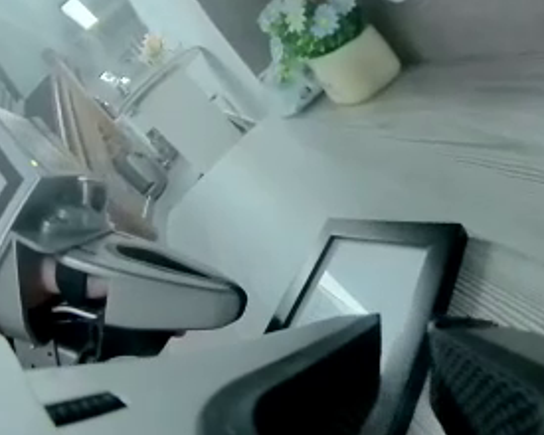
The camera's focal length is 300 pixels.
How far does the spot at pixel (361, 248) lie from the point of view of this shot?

19.6 cm

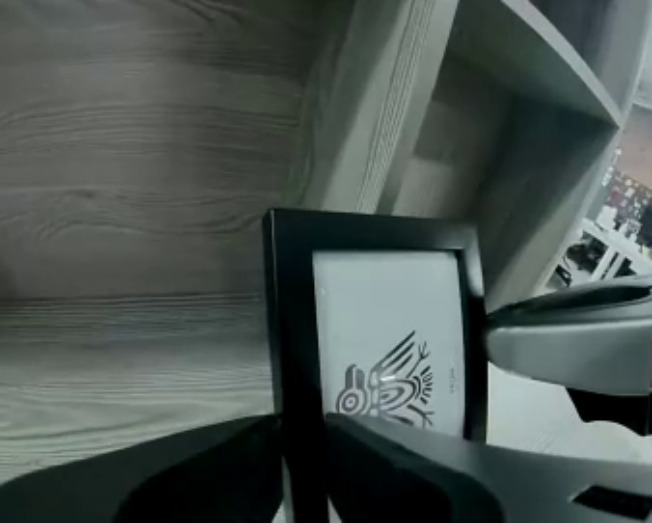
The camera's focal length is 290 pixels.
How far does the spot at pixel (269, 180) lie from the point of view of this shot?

24.6 cm

